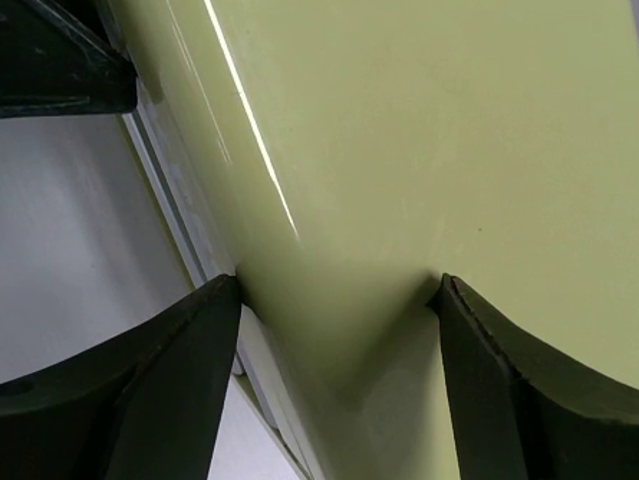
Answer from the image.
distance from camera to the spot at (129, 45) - 15 centimetres.
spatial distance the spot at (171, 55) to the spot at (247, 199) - 4 centimetres.
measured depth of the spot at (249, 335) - 17 centimetres.
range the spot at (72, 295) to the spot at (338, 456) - 21 centimetres.
